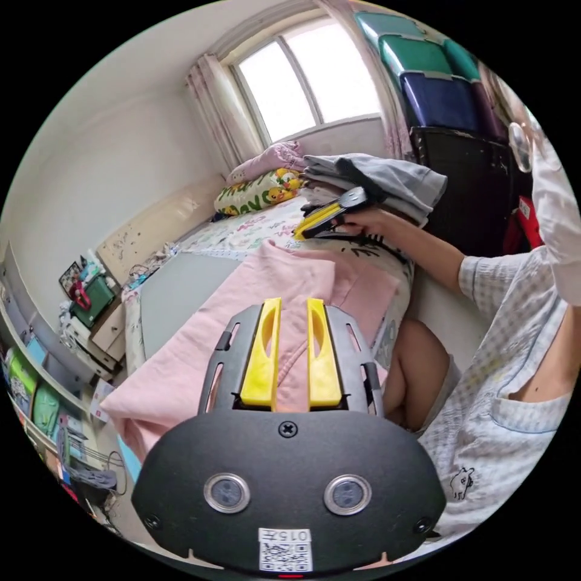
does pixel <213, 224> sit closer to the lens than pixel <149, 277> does No
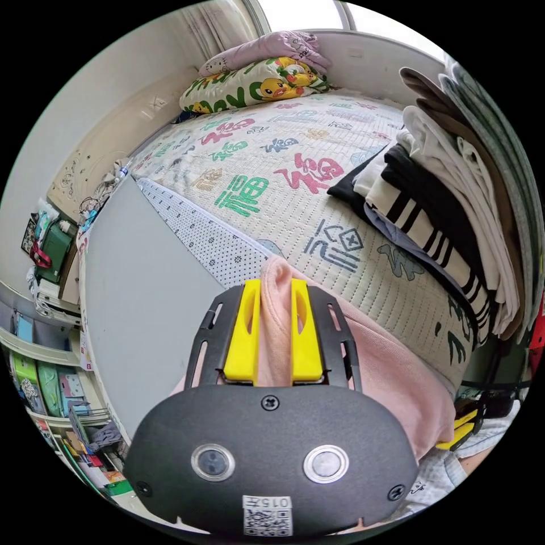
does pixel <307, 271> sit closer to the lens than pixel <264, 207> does Yes
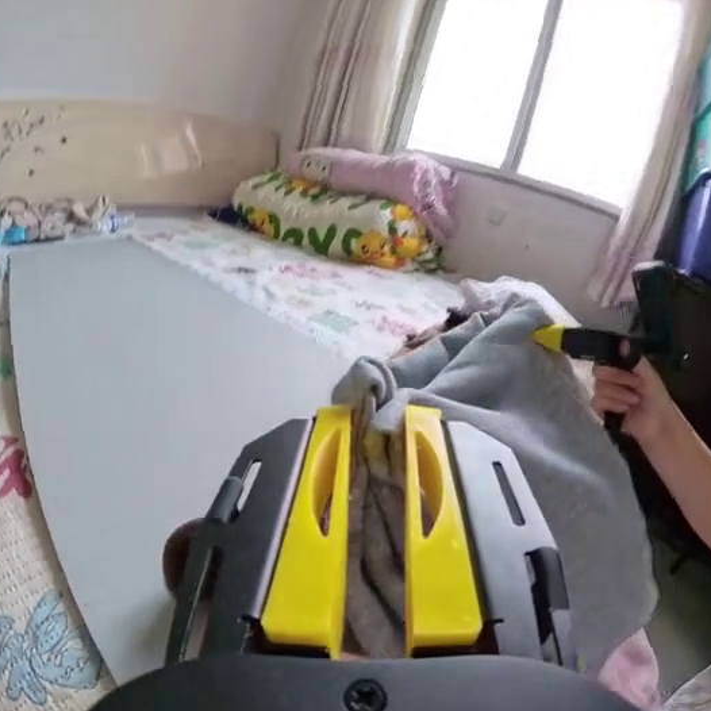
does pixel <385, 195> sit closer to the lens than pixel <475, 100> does Yes
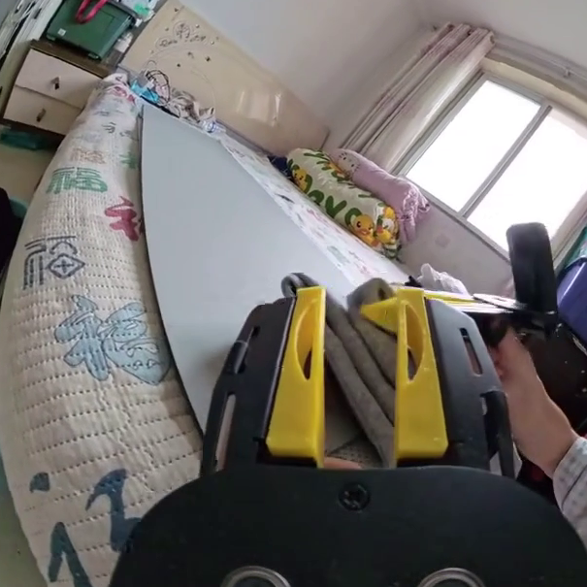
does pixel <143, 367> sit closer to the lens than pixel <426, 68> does Yes
